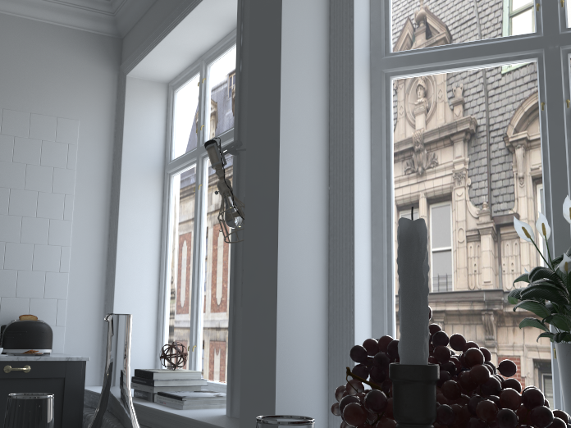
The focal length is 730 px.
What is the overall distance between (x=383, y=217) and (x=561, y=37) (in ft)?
3.07

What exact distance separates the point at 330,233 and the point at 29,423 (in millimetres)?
1570

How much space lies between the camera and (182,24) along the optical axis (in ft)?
13.3

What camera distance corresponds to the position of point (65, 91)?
4.74 meters

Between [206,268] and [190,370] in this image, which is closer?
[190,370]

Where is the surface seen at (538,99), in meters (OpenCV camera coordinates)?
(0.95, -0.43, 2.72)

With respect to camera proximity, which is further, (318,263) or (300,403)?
(318,263)

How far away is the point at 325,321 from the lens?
8.50ft

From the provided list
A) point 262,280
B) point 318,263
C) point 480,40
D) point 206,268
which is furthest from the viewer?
point 206,268

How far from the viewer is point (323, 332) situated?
257 centimetres

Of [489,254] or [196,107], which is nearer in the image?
[489,254]

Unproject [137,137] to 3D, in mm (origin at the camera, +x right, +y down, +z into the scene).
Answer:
(-990, -513, 4846)

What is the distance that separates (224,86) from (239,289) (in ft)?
5.39

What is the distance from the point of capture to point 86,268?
15.3ft

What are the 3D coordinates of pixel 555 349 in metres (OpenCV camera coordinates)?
(0.93, 0.47, 2.54)

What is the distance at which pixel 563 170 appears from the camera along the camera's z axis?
2.62 metres

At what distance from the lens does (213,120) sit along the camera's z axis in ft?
14.3

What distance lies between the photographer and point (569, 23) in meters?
2.73

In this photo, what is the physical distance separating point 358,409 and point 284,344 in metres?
1.58

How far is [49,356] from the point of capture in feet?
13.1

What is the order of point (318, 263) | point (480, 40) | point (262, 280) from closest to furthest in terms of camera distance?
point (262, 280), point (318, 263), point (480, 40)

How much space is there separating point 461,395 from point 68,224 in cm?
411

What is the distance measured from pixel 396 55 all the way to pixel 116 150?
97.3 inches
